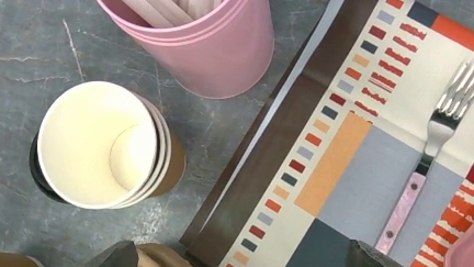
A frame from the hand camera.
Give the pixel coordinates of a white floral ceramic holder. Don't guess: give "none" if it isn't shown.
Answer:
none
How distant is the placemat at (358, 158) from the gripper fingertips? A rough figure will do. Don't guess: give "none" if it isn't shown.
Answer:
262mm
